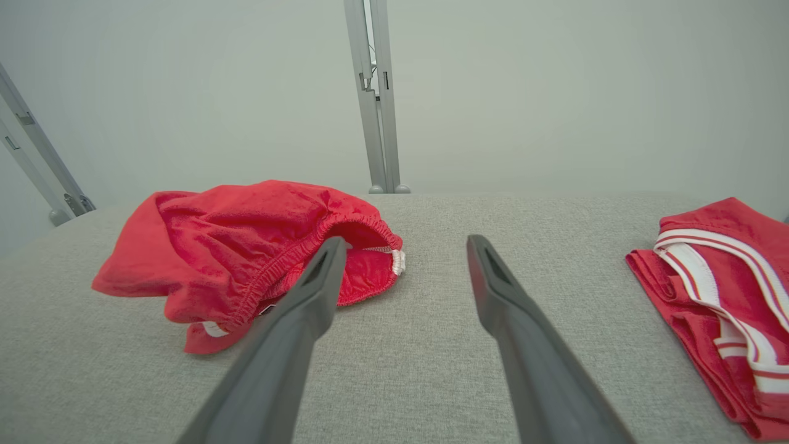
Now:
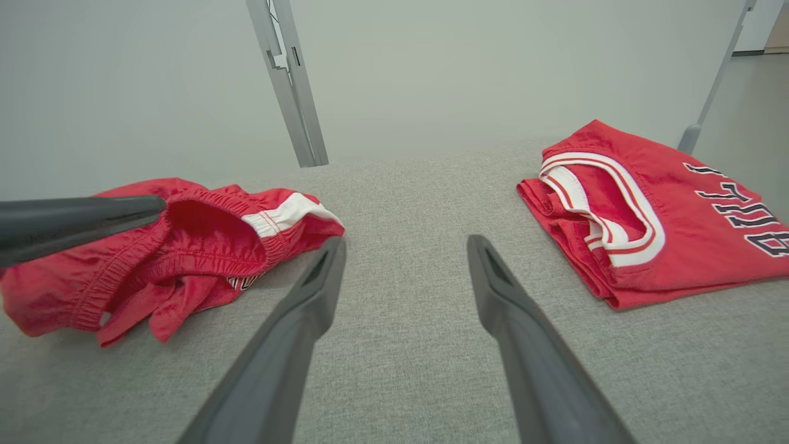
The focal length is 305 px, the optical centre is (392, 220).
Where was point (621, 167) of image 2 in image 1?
[762, 259]
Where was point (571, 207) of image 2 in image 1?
[697, 297]
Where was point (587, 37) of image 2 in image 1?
[702, 84]
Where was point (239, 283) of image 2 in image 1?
hidden
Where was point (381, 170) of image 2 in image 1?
[466, 211]
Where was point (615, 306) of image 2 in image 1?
[754, 435]
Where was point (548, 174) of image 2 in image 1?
[667, 249]
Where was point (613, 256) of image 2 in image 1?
[759, 379]
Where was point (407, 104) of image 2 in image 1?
[489, 136]
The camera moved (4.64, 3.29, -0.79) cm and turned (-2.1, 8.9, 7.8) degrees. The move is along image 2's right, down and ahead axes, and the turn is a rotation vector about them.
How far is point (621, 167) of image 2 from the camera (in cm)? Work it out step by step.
Same point in image 1: (762, 259)
Lens distortion: too large to triangulate
Estimated depth ≈ 27.1 cm
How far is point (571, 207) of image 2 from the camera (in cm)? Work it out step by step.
Same point in image 1: (697, 297)
Lens distortion: too large to triangulate
Estimated depth ≈ 27.4 cm
